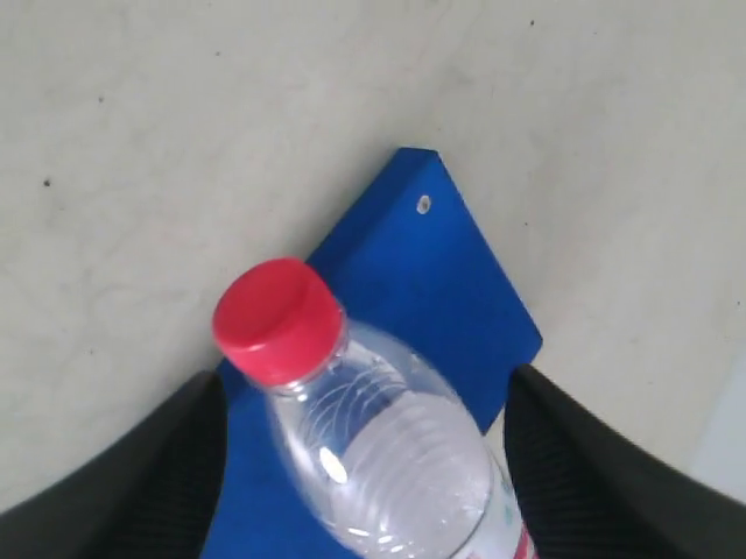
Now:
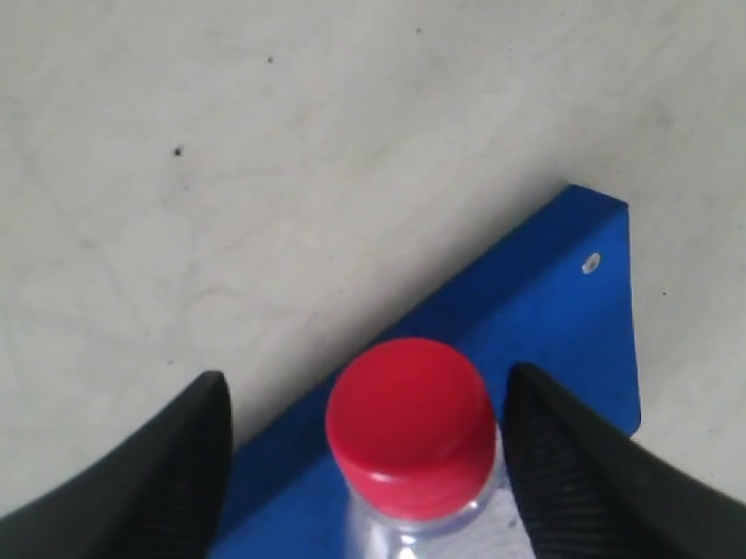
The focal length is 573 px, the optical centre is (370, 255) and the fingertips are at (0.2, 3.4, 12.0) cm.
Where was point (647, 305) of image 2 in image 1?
[514, 239]
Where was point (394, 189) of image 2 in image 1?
[241, 179]
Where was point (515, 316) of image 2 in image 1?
[370, 259]
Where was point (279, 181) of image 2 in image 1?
[138, 190]
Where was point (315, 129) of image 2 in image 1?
[156, 144]
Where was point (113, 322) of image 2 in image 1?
[33, 325]
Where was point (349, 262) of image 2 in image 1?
[221, 245]
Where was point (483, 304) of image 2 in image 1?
[341, 256]
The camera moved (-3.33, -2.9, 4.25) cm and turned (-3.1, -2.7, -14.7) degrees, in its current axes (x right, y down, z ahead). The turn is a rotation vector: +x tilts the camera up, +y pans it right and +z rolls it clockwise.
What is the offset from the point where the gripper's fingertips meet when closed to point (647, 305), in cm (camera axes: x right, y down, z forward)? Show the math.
Match in image 1: (514, 239)
Lens distortion: small
Without the rotation = (514, 239) rotated by (3.1, 2.7, 14.7) degrees = (546, 249)
Shift in x = 546 − 647 = -101 px
Pixels from centre = 546 − 370 = 176 px
Depth = (focal length × move right − pixels from centre × move ahead) / shift = (573 × (-3.33) − 176 × 4.25) / (-101) = (-1908.09 − 748) / (-101) = -2656.09 / (-101) = 26.3 cm
Right of the camera = (x − centre x) × depth / focal length = (647 − 370) × 26.3 / 573 = 12.7 cm
Down from the camera = (y − centre y) × depth / focal length = (305 − 255) × 26.3 / 573 = 2.3 cm
Offset = (right, down, depth) − fingertips = (12.7, 2.3, 26.3) − (0.2, 3.4, 12.0) = (12.5, -1.1, 14.3) cm
Would closing now pinch that exact spot? no
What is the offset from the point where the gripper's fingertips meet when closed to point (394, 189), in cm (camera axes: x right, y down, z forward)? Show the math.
Match in image 1: (241, 179)
Lens distortion: small
Without the rotation = (241, 179) rotated by (3.1, 2.7, 14.7) degrees = (295, 121)
Shift in x = 295 − 394 = -99 px
Pixels from centre = 295 − 370 = -75 px
Depth = (focal length × move right − pixels from centre × move ahead) / shift = (573 × (-3.33) − (-75) × 4.25) / (-99) = (-1908.09 − (-318.75)) / (-99) = -1589.34 / (-99) = 16.1 cm
Right of the camera = (x − centre x) × depth / focal length = (394 − 370) × 16.1 / 573 = 0.7 cm
Down from the camera = (y − centre y) × depth / focal length = (189 − 255) × 16.1 / 573 = -1.9 cm
Offset = (right, down, depth) − fingertips = (0.7, -1.9, 16.1) − (0.2, 3.4, 12.0) = (0.5, -5.3, 4.1) cm
Would closing now pinch that exact spot? no
